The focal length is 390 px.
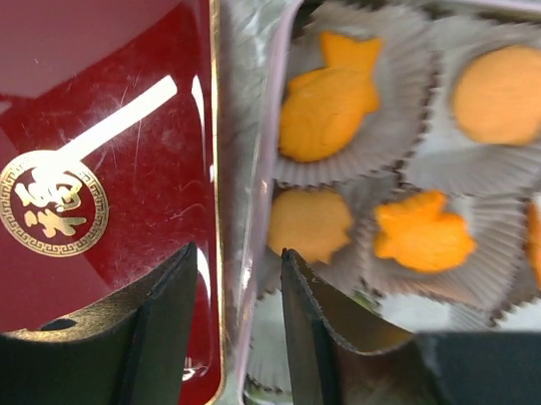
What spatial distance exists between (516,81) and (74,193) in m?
0.206

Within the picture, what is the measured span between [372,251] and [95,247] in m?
0.139

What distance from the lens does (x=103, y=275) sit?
0.666 ft

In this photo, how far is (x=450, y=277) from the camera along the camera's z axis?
19.2cm

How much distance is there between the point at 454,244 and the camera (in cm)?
18.0

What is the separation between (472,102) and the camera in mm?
176

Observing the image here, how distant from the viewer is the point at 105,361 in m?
0.057

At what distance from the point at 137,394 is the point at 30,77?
160mm

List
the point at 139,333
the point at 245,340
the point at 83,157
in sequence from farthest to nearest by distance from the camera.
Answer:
1. the point at 83,157
2. the point at 245,340
3. the point at 139,333

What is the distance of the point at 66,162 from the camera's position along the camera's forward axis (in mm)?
184

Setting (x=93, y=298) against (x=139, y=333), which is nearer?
(x=139, y=333)

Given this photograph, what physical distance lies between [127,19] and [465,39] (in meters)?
0.149

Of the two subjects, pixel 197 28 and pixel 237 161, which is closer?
pixel 197 28

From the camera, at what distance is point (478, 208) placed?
0.186 meters

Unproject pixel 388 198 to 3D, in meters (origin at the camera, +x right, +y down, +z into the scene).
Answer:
(0.052, -0.002, 0.176)

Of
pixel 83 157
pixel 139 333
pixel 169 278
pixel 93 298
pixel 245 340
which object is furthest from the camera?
pixel 93 298

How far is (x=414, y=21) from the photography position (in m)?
0.160

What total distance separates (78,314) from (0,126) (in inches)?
5.58

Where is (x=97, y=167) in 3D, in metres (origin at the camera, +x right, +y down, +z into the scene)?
(-0.084, -0.017, 0.186)

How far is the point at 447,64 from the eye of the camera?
18.1 centimetres

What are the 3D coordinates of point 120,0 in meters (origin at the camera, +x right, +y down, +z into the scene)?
(-0.065, -0.087, 0.166)

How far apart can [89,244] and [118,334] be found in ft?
0.485
